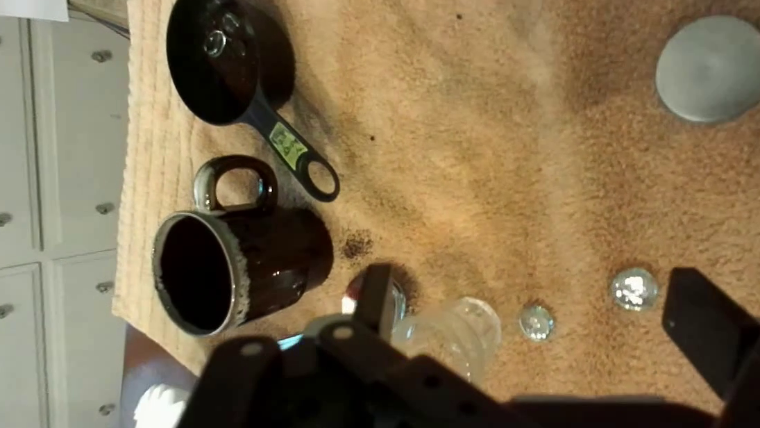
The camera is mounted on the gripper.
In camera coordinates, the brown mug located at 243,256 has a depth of 283 mm.
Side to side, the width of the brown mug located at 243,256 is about 93 mm.
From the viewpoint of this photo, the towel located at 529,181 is 269 mm away.
